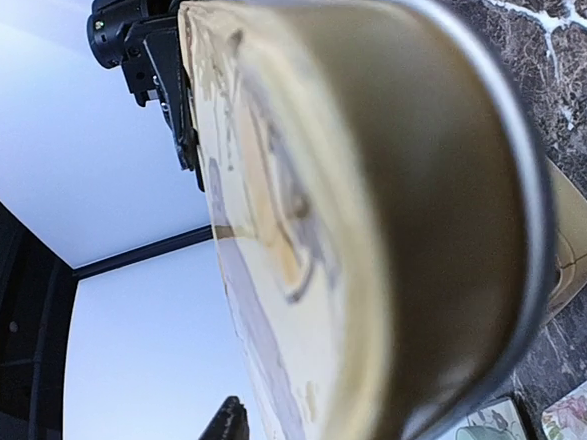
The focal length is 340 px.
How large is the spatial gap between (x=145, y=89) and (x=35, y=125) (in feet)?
2.049

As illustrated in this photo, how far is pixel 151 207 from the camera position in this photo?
861mm

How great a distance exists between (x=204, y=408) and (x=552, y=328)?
65.8cm

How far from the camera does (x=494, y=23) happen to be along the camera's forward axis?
0.728ft

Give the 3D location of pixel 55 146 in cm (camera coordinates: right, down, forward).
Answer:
(-54.8, -17.3, 64.9)

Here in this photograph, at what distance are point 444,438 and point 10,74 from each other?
111.3 cm

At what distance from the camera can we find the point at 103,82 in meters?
0.582

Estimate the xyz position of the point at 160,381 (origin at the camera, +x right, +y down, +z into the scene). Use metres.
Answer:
(-0.308, 0.375, 0.697)

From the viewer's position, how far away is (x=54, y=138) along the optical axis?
63.2 cm

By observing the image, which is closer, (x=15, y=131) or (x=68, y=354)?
(x=15, y=131)

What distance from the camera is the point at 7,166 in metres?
0.638

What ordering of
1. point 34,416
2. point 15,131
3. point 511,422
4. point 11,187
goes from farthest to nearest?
point 34,416 → point 11,187 → point 15,131 → point 511,422

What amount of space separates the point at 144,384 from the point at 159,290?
263mm

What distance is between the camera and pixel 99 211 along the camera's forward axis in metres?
0.823

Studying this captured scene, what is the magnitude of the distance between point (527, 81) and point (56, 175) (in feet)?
2.995

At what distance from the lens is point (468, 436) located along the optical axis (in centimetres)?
37.5

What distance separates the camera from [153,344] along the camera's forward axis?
2.506ft

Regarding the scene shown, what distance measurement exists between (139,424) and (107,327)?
0.301m

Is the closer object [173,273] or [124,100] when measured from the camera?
[124,100]

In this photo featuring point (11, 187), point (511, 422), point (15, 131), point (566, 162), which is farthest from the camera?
point (11, 187)

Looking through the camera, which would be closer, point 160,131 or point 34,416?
point 160,131

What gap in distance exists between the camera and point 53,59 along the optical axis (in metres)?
0.509

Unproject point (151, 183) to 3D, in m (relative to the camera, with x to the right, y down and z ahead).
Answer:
(-0.353, -0.092, 0.802)
